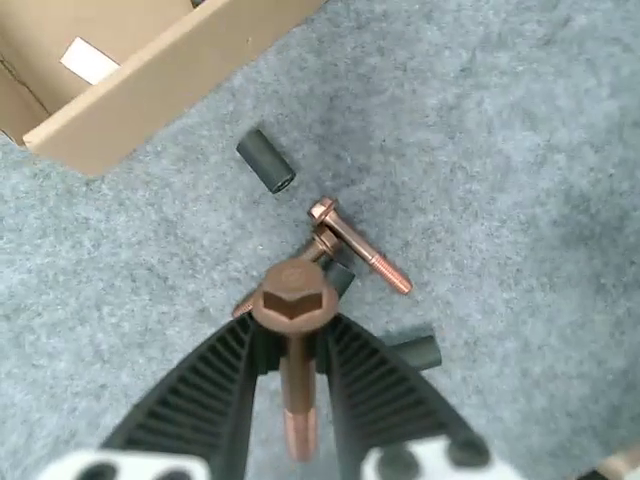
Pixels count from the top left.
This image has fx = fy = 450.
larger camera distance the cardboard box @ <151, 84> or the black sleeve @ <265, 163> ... black sleeve
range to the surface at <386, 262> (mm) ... 261
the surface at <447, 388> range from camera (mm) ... 266
